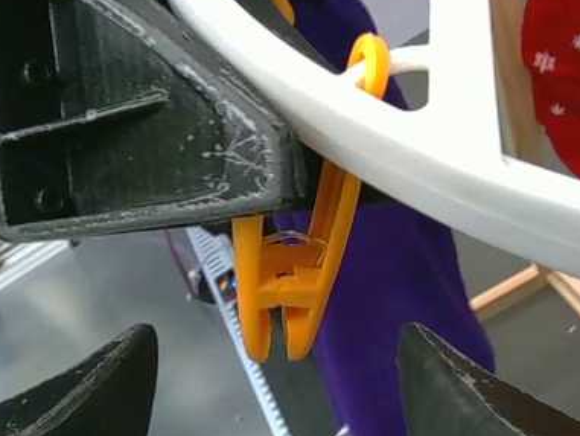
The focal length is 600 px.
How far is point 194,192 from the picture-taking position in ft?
0.392

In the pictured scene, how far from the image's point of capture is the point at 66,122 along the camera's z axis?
5.39 inches

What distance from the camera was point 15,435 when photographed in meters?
0.078

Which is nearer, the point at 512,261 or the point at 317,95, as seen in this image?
the point at 317,95

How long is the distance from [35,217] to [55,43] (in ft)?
0.137

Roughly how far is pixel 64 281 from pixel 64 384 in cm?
83.7

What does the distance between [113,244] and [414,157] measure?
84.3 centimetres

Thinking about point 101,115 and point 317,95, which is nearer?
point 317,95

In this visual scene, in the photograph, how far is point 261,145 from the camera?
4.23 inches

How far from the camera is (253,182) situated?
0.109m

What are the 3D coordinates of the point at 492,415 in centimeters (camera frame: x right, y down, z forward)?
(3.0, 2.9, 8.7)

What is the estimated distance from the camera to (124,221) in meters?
0.128

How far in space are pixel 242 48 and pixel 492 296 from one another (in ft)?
1.648

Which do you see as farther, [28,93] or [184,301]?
[184,301]

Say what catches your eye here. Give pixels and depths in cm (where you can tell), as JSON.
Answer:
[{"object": "purple sock", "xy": [398, 293]}, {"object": "orange clip", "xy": [300, 272], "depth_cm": 13.7}]

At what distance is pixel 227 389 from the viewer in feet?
2.068

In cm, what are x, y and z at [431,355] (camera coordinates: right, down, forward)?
(2.8, 2.8, 11.8)

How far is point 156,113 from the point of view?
126 mm
